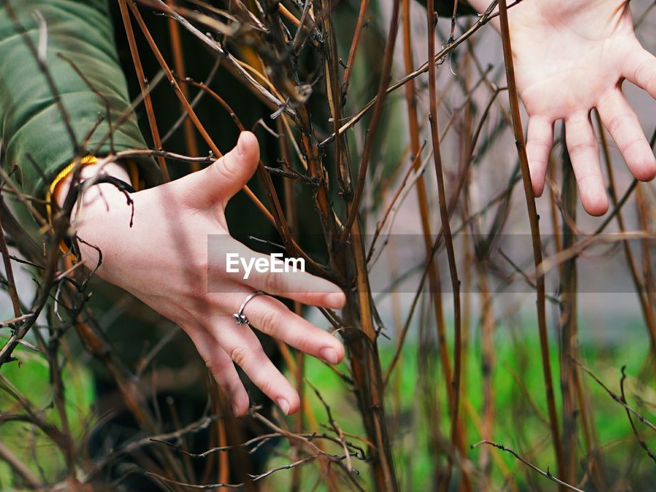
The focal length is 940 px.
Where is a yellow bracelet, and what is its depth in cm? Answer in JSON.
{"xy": [60, 179], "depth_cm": 62.1}
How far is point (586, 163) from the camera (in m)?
0.608
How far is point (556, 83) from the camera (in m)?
0.639
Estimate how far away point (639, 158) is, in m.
0.583
